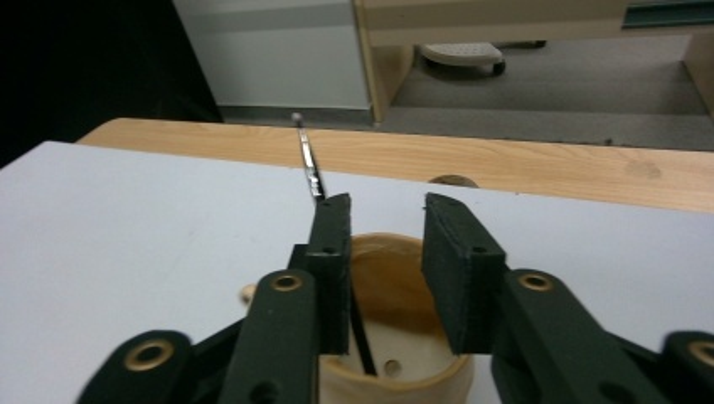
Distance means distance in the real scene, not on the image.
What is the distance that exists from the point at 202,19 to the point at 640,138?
1668 millimetres

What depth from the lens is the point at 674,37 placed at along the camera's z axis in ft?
5.414

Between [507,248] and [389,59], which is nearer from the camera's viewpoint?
[507,248]

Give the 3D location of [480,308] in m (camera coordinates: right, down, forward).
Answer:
(0.027, 0.023, 0.078)

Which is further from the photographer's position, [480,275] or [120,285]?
[120,285]

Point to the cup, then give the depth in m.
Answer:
[396, 335], 0.204 m

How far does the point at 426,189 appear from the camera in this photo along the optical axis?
0.297 m

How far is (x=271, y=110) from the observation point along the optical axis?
168.7 cm

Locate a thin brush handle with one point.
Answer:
[309,159]

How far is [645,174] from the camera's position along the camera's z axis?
292 millimetres

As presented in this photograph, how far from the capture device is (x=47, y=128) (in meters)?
1.159

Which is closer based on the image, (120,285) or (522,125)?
(120,285)

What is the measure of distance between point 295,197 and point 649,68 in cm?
182.9

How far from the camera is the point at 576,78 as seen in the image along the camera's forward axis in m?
1.554

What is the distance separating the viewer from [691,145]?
1151mm

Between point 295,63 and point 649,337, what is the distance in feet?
4.879

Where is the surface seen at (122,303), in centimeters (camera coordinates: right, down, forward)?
(-17.1, 7.5, 26.6)

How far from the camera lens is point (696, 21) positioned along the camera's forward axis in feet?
3.213

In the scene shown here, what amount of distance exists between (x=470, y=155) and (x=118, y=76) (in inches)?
56.87
